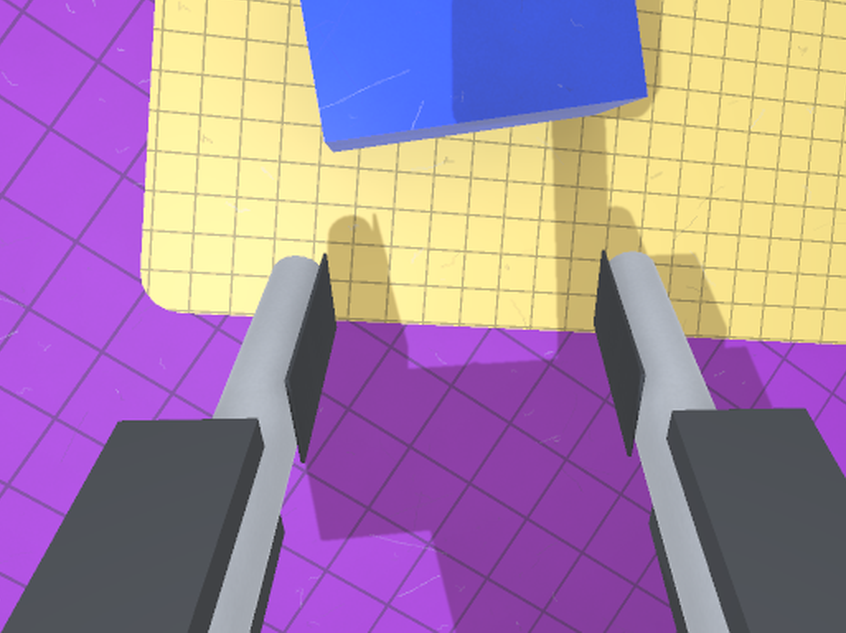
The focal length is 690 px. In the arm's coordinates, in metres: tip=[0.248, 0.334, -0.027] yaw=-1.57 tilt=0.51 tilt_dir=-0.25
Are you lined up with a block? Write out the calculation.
Block: pixel (469, 20)
Where the gripper would land: (442, 267)
Gap right in the image ~ 0.003 m
Gap up in the image ~ 0.068 m
Image right, in the arm's axes = (cos(yaw), sin(yaw)) = (cos(-1.57), sin(-1.57)) = (0.001, -1.000)
Image up, in the arm's axes = (-sin(yaw), cos(yaw)) = (1.000, 0.001)
Move = gap right * image right + gap up * image up = 0.003 * (0.001, -1.000) + 0.068 * (1.000, 0.001) = (0.068, -0.003) m
Target = tip + move = (0.248, 0.334) + (0.068, -0.003) = (0.316, 0.331) m
Distance to move = sqrt(0.068**2 + (-0.003)**2) = 0.068 m
Lined up (within 0.02 m)? 0.068 >= 0.02, so no
